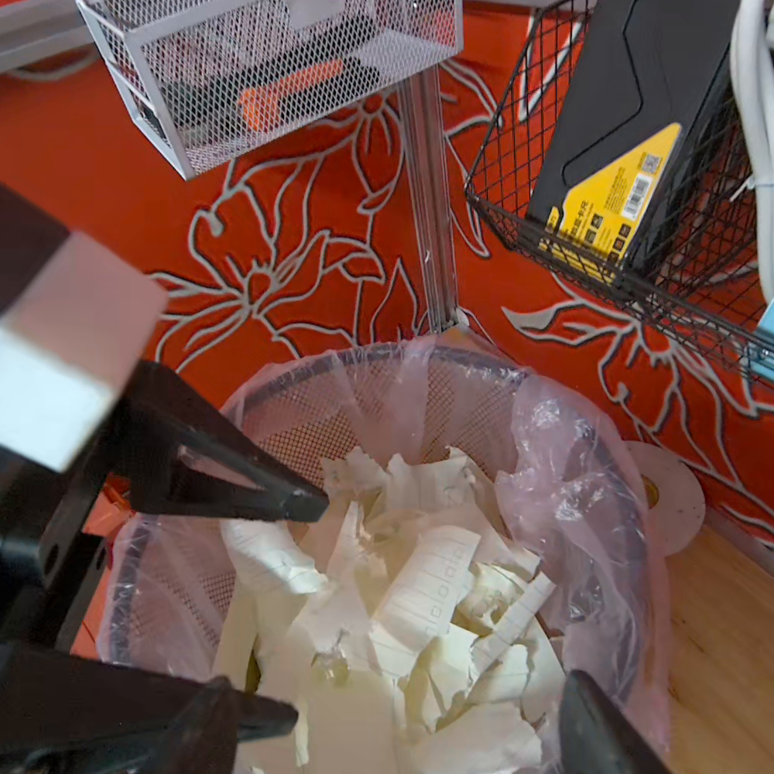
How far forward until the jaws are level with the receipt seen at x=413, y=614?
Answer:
12.8 cm ahead.
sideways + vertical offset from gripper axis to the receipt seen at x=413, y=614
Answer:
It's 0.5 cm right and 11.7 cm down.
